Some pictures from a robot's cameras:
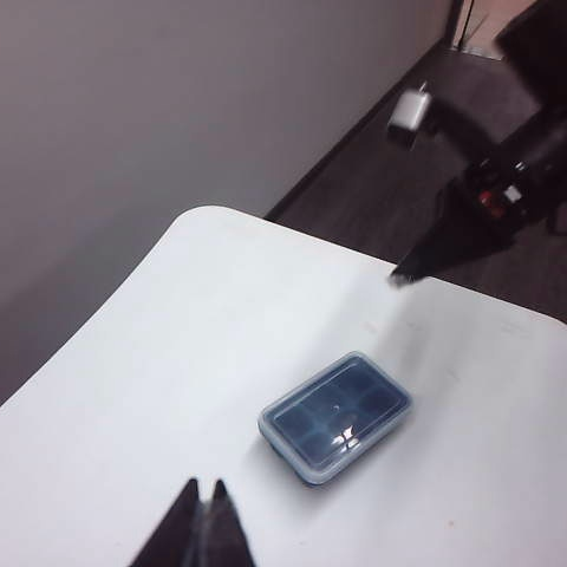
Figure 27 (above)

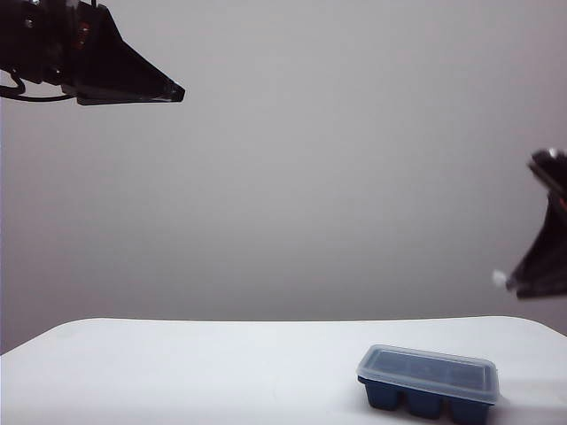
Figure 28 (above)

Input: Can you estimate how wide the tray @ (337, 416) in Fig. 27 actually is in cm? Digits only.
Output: 6.8
